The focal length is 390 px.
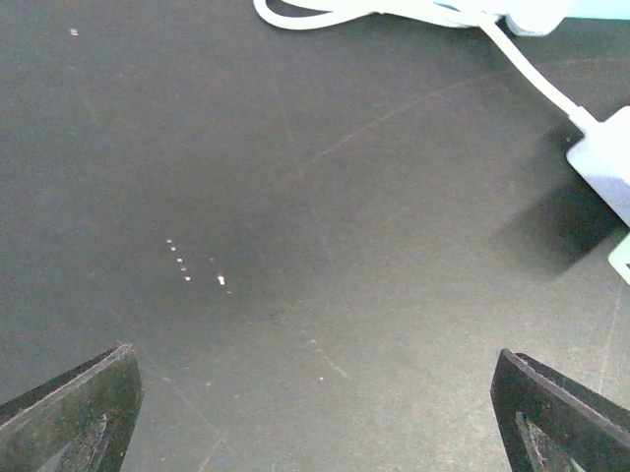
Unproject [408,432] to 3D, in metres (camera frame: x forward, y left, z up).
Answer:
(0.227, -0.055, -0.114)

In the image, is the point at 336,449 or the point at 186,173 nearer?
the point at 336,449

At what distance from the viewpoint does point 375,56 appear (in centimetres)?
27.6

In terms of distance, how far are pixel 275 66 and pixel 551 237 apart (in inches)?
8.75

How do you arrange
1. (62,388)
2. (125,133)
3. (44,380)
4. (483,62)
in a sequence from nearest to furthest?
1. (62,388)
2. (44,380)
3. (125,133)
4. (483,62)

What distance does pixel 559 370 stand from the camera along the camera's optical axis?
0.785 feet

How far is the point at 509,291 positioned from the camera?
247 millimetres

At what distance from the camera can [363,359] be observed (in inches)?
9.21

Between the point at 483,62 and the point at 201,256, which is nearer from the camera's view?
the point at 201,256

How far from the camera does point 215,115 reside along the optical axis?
10.24 inches

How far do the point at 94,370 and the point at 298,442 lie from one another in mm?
173

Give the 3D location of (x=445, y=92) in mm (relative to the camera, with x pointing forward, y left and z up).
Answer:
(273, -92, 104)

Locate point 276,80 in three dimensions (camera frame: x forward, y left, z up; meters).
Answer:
(0.268, 0.028, 0.111)

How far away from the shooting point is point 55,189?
0.244 metres

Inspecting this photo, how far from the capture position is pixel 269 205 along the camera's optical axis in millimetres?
250

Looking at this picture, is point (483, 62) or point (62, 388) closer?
point (62, 388)

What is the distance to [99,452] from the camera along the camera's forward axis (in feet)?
0.267

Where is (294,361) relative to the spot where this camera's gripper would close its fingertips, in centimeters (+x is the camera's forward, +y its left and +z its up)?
(13.6, 1.3, -4.0)

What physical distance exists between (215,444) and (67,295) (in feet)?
0.411

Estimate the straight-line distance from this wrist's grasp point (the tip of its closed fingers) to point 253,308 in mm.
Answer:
146

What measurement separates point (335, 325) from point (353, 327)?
0.038ft

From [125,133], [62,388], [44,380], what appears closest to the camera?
[62,388]

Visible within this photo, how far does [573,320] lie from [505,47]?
186 mm

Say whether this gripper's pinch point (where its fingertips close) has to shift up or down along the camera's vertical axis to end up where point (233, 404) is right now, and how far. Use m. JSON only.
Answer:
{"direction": "down", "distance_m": 0.064}

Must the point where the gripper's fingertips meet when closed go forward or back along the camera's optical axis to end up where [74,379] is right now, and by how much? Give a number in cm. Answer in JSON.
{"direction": "back", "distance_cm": 1.9}

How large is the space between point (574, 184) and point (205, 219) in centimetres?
25.1

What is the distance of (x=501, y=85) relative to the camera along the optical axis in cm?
27.8
